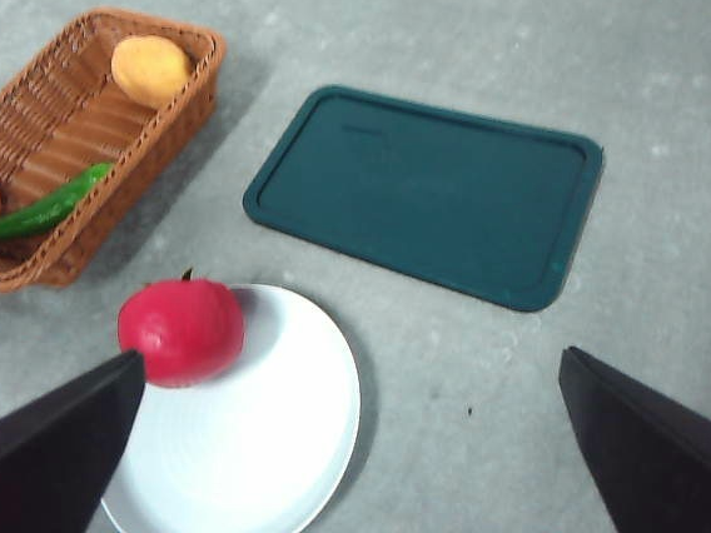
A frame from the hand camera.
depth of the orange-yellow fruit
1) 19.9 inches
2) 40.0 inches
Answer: 1) 19.9 inches
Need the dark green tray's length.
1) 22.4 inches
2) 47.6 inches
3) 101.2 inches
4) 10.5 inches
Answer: 4) 10.5 inches
